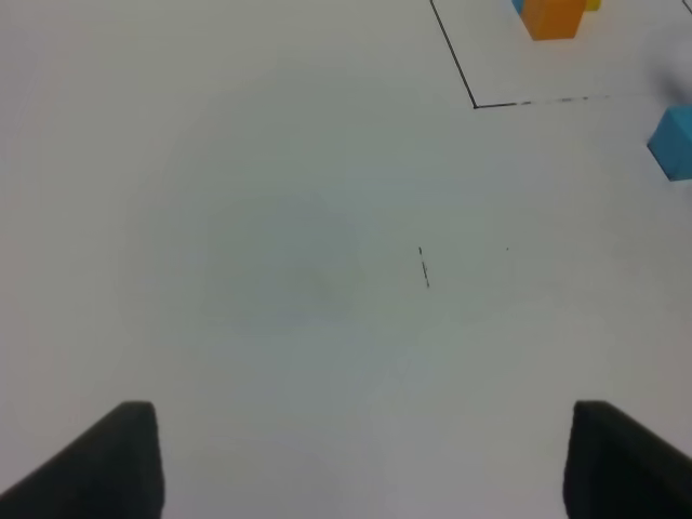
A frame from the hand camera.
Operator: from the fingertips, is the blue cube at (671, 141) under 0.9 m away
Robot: Yes.
